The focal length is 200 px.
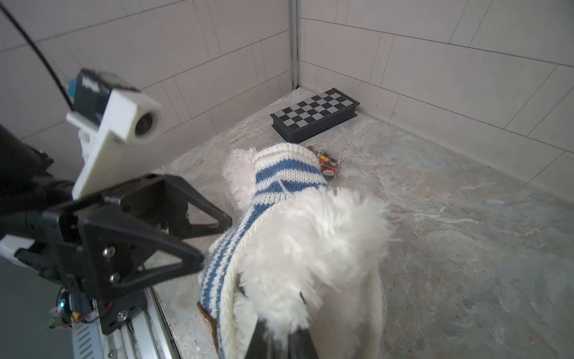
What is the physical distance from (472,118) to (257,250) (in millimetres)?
629

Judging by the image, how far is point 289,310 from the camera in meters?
0.069

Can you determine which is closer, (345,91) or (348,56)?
(348,56)

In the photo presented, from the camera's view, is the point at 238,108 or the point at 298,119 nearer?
the point at 298,119

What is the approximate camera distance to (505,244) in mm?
369

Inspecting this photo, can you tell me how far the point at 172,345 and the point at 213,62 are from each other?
0.670 metres

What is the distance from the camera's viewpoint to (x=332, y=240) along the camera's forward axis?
0.260 ft

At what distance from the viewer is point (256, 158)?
0.560 feet

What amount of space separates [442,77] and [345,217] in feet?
1.965

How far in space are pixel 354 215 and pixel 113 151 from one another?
0.581ft

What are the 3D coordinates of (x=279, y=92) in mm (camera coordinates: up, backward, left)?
(384, -822, -12)

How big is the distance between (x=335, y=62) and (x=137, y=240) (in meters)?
0.742

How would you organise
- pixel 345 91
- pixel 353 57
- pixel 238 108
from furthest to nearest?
pixel 238 108 → pixel 345 91 → pixel 353 57

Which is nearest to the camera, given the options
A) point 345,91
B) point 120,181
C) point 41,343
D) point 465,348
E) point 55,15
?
point 120,181

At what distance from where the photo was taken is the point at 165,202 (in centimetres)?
20.8

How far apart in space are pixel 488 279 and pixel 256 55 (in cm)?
79.2

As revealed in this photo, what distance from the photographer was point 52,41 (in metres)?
0.409

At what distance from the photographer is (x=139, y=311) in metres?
0.361

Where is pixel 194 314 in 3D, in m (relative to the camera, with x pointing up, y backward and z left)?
(-0.198, -0.354, 0.143)

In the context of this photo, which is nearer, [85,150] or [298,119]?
[85,150]

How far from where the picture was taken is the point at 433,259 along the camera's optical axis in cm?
36.6

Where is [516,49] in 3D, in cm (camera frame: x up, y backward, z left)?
(24.9, -37.6, -44.4)

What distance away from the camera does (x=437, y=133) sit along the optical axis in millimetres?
542
